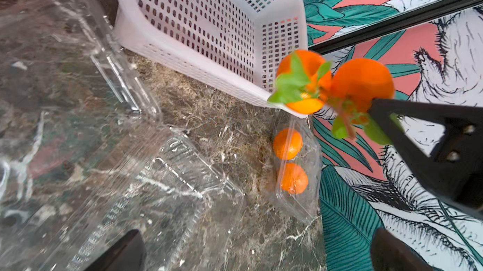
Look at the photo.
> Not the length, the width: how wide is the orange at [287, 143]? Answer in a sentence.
I'd say 2.3 in.
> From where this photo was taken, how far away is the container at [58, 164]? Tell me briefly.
8.3 in.
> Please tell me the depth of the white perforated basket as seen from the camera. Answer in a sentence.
Its depth is about 15.9 in.
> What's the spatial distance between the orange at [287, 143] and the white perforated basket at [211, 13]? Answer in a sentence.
The distance is about 10.2 in.
